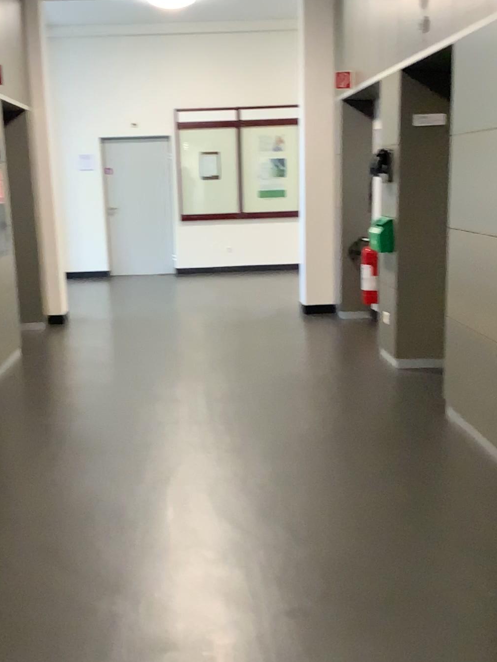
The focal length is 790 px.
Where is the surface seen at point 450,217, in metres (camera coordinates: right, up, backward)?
(1.13, 0.64, -4.47)

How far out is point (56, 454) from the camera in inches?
162

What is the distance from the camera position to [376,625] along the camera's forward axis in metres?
2.54

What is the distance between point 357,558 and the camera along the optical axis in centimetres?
298

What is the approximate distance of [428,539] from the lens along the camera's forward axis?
3117 millimetres

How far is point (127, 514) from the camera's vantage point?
338 centimetres

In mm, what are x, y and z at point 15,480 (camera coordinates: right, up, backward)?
(-1124, -724, -3777)

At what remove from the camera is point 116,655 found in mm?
2384

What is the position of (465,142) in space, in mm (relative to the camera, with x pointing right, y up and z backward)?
(1139, 990, -4216)

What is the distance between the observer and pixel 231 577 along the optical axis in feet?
9.34

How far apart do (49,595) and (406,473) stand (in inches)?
71.8

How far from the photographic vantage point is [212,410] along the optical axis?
4.86 m

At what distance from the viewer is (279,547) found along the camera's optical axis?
3.07 m
